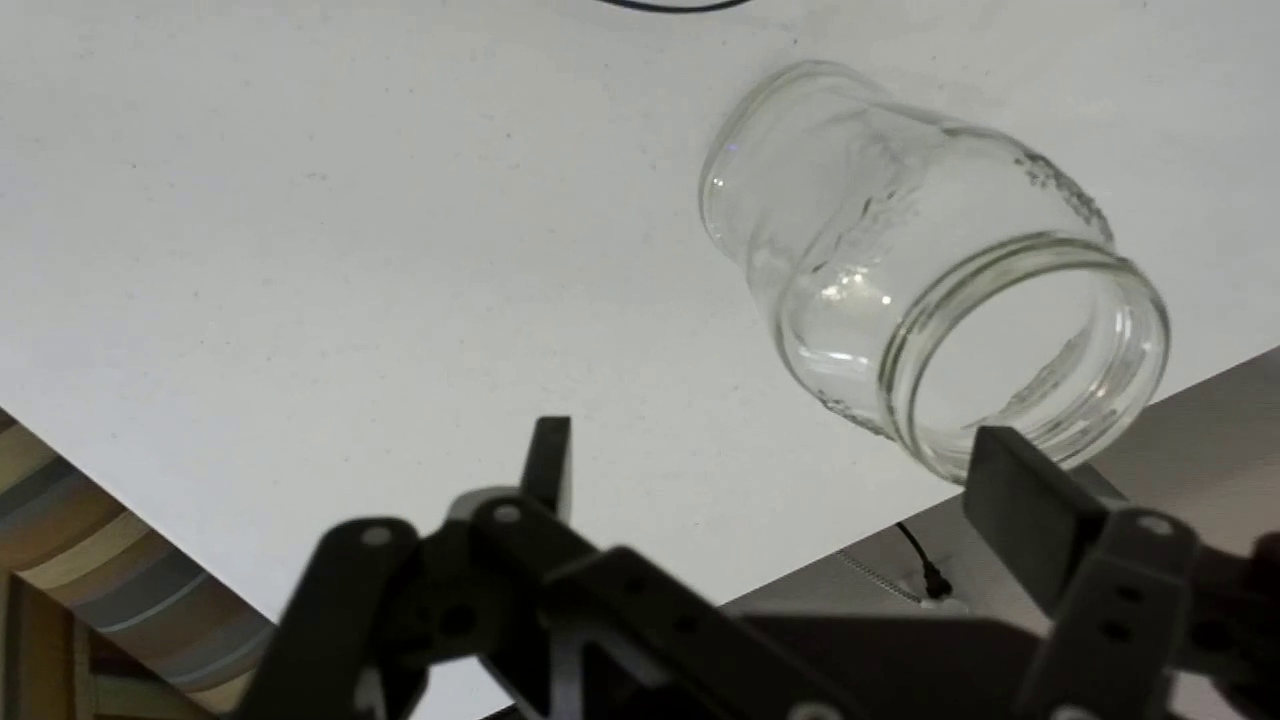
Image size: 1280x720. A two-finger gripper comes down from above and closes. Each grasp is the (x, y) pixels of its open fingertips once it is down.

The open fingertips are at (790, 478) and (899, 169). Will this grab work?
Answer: No

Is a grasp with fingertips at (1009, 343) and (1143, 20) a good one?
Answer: No

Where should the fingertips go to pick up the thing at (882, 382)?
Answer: [[959, 424], [970, 118]]

